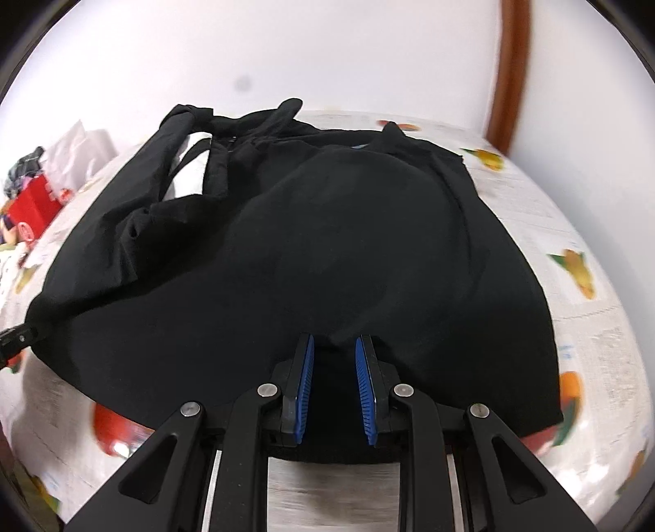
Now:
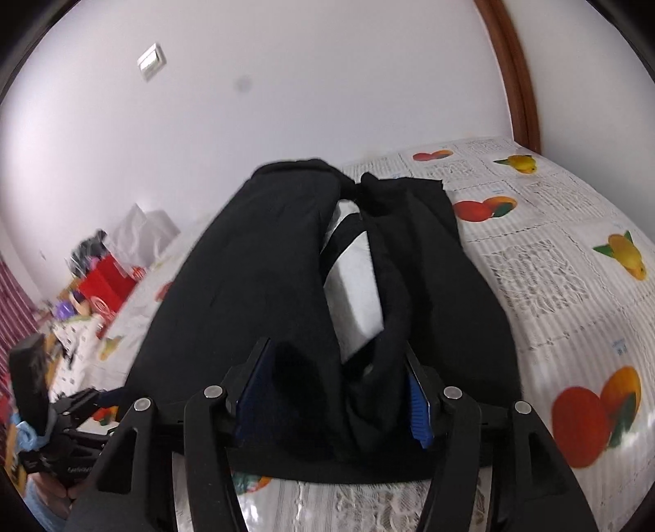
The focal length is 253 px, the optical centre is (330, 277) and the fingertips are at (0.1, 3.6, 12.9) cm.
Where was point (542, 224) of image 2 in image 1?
[501, 218]
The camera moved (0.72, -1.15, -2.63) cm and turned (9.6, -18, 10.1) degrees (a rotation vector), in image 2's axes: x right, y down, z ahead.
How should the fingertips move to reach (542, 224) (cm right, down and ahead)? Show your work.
Same point in image 1: (501, 218)
Lens distortion: too large to triangulate
Depth by eye ≈ 19.0 cm
Right of the camera ≈ 22.2 cm
Down from the camera ≈ -5.5 cm
From the fingertips = (right, down, depth) − fingertips = (22.2, -5.5, 19.0) − (0.1, 3.6, 12.9) = (22.1, -9.1, 6.1) cm
Between the fingers? no
